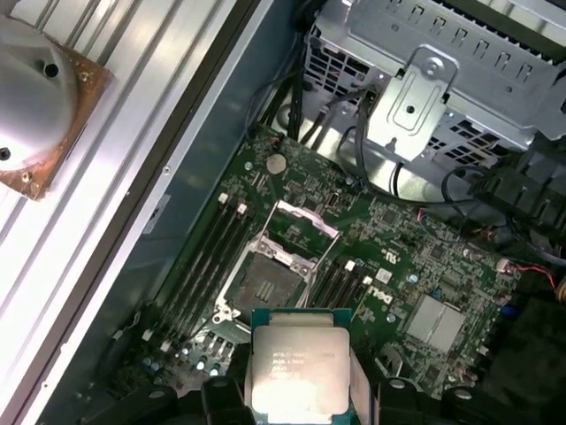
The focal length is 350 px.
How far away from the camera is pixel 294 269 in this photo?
1.119ft

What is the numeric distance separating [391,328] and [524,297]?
0.127m

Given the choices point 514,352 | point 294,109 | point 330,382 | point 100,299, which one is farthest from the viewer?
point 294,109

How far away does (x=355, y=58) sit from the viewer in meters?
0.274

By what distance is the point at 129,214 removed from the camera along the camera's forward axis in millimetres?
197

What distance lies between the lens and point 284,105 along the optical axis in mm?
366

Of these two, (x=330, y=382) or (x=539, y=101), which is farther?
(x=539, y=101)

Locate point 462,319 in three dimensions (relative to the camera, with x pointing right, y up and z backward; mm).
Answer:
(172, -97, -332)

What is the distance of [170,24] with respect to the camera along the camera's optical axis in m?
0.376

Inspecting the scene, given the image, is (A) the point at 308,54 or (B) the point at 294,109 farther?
(B) the point at 294,109

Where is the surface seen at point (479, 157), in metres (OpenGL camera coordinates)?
(0.181, 0.055, -0.317)

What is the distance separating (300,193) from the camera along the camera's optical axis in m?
0.347

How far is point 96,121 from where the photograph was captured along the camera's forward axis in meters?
0.372

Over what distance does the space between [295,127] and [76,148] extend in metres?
0.235

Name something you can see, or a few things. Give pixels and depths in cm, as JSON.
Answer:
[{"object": "cpu", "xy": [295, 359], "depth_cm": 15.3}, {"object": "socket", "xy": [266, 286], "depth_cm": 34.2}]

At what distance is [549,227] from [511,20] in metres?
0.163

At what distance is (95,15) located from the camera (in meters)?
0.376

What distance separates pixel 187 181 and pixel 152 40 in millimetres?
215
